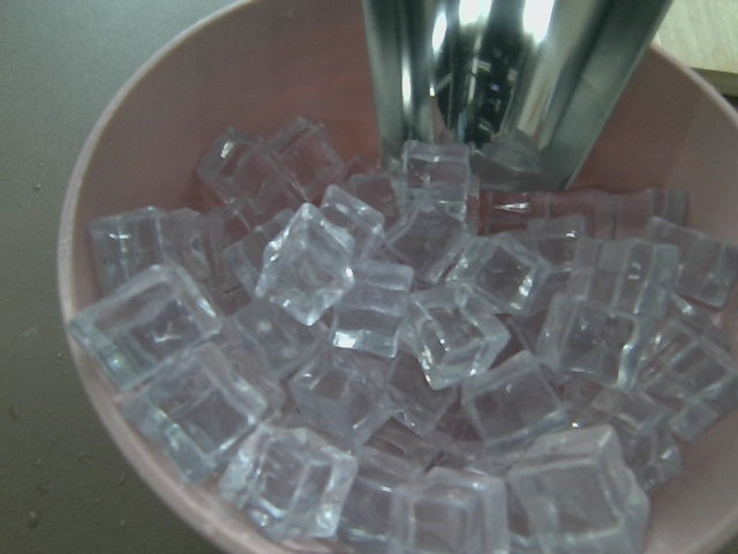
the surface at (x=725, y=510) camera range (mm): 123
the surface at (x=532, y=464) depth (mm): 132
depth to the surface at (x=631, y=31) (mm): 151
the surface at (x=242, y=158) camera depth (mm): 210
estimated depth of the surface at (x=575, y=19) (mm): 152
